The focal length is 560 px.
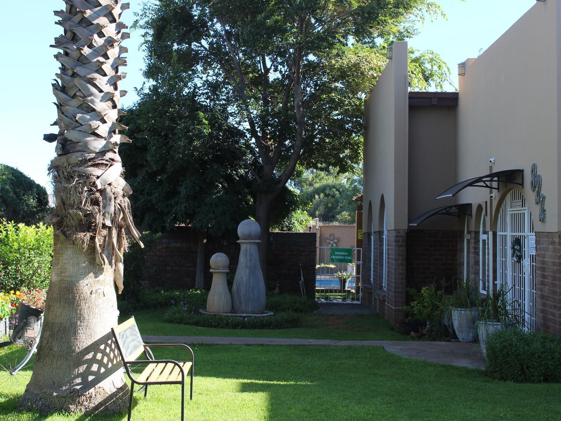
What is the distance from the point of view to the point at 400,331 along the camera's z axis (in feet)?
38.5

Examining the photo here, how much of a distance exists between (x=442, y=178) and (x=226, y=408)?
952cm

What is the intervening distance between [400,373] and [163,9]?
1458cm

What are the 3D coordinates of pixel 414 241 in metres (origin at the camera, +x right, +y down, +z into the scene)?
(3.25, 0.74, 13.49)

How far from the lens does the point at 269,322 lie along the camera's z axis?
12.3 m

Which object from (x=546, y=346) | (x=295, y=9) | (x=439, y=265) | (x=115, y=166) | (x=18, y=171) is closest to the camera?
(x=115, y=166)

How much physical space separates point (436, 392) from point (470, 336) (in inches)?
154

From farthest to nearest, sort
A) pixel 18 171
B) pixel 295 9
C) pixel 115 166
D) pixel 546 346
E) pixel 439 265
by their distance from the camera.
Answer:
pixel 18 171 → pixel 295 9 → pixel 439 265 → pixel 546 346 → pixel 115 166

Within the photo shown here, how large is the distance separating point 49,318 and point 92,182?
136 cm

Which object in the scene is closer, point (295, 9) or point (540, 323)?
point (540, 323)

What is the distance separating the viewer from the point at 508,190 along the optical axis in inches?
392

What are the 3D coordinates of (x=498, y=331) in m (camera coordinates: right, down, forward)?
(3.00, 1.67, 7.69)

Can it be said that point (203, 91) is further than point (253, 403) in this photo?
Yes

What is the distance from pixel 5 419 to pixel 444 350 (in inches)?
270

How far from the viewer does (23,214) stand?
24500 millimetres

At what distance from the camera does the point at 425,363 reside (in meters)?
8.39

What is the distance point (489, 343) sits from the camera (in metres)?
7.53

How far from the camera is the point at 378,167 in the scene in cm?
1512

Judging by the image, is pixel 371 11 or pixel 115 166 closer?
pixel 115 166

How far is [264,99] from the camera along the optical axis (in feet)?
61.2

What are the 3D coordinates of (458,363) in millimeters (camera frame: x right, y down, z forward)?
(2670, 2302, 8359)

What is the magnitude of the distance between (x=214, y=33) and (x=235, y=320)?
1053 cm

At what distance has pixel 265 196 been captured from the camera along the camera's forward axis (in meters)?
18.0
